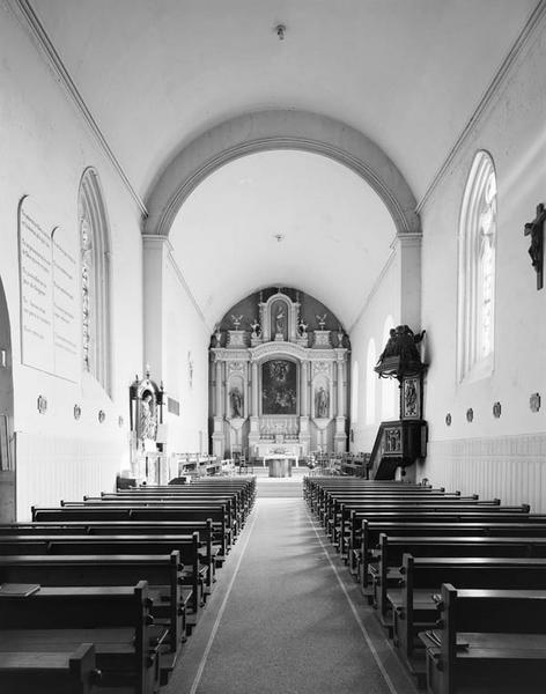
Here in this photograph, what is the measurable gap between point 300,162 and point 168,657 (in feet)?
43.3

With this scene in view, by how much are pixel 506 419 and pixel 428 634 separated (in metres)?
5.59

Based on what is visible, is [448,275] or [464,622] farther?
[448,275]

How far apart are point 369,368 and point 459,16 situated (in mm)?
14142

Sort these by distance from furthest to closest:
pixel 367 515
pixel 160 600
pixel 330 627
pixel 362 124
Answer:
pixel 362 124, pixel 367 515, pixel 330 627, pixel 160 600

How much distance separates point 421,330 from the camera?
44.8ft

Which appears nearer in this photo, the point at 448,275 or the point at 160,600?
the point at 160,600

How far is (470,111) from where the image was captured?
985 centimetres

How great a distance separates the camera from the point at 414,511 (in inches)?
252

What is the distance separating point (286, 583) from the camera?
6.09 meters

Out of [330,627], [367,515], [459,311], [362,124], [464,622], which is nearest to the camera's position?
[464,622]

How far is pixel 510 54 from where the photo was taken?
8188 mm

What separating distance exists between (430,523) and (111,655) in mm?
3414

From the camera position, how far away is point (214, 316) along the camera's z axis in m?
25.4

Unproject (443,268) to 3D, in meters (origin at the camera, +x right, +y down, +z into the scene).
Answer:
(3.25, -1.49, 12.01)

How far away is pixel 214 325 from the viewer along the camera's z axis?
26359mm

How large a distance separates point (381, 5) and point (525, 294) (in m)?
4.98

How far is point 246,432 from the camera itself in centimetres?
2636

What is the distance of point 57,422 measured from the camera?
815cm

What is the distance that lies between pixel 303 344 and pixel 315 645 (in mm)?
22397

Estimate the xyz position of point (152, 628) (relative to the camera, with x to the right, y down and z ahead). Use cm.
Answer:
(-65, 152, 339)

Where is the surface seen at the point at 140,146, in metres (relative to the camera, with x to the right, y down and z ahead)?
(-2.49, -3.77, 11.84)

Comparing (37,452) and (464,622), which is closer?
(464,622)
